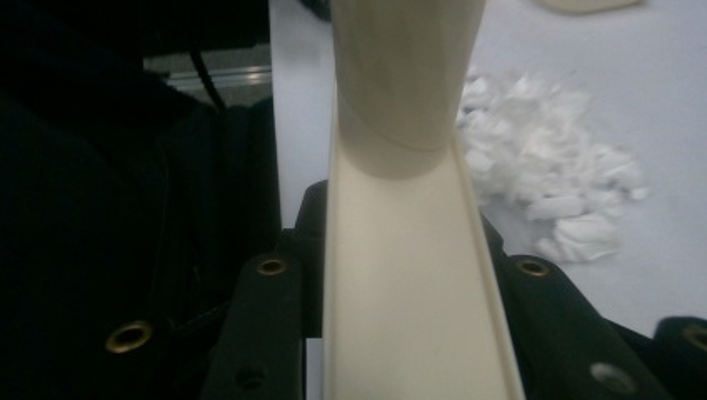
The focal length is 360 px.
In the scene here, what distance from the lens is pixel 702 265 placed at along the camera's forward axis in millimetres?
182

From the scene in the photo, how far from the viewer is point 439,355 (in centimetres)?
6.3

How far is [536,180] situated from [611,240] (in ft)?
0.16

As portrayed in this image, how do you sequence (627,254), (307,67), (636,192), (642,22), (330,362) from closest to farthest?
(330,362) < (627,254) < (636,192) < (307,67) < (642,22)

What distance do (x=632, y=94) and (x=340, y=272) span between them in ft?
0.94

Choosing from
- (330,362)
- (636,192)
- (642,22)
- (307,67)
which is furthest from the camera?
(642,22)

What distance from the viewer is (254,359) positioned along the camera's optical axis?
5.3 cm

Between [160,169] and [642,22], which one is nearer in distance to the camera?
[160,169]

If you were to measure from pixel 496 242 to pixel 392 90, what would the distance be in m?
0.04

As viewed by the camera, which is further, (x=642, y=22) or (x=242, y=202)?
(x=642, y=22)

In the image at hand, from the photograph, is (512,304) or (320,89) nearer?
(512,304)

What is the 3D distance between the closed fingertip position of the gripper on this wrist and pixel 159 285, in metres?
0.13

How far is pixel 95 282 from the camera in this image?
0.17 meters

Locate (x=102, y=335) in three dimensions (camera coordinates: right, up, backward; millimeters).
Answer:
(-42, -23, -61)

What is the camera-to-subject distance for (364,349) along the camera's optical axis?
2.51 inches

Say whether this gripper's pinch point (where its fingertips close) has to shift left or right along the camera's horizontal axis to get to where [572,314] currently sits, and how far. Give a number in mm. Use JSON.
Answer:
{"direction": "right", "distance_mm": 28}

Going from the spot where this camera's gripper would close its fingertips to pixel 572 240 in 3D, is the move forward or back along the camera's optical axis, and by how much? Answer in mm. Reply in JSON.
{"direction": "forward", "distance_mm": 76}

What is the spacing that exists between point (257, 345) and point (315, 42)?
0.28 metres

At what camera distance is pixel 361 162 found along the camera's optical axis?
0.297 feet

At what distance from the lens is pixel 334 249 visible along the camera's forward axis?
7.7 cm

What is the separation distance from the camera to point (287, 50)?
283mm

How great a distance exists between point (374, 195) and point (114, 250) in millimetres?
163

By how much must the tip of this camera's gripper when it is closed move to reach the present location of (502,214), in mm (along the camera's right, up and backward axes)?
(71, -1, -81)

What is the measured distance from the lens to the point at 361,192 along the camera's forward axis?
86 mm

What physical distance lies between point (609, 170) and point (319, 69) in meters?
0.20

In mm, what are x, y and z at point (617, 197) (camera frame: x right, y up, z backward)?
(150, 1, -203)

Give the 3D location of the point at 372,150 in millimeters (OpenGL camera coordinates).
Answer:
(5, 12, -89)
